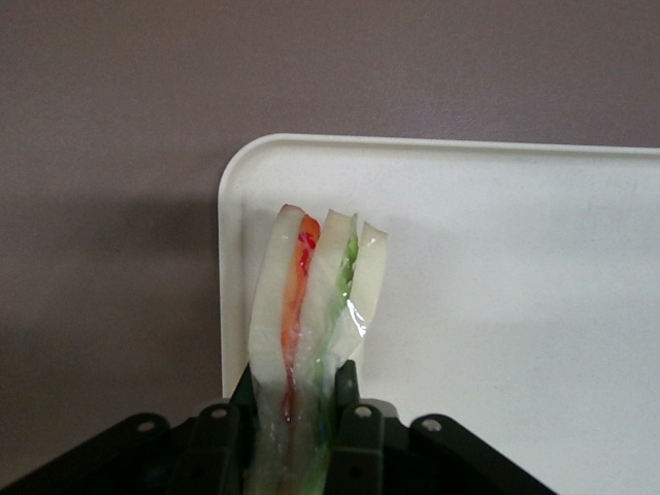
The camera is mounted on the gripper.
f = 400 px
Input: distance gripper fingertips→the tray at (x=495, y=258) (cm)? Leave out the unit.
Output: 13.2
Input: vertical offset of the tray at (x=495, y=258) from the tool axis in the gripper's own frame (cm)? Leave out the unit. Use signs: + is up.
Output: +3.8
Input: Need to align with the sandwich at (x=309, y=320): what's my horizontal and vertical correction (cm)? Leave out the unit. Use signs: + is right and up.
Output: +0.4, +3.4
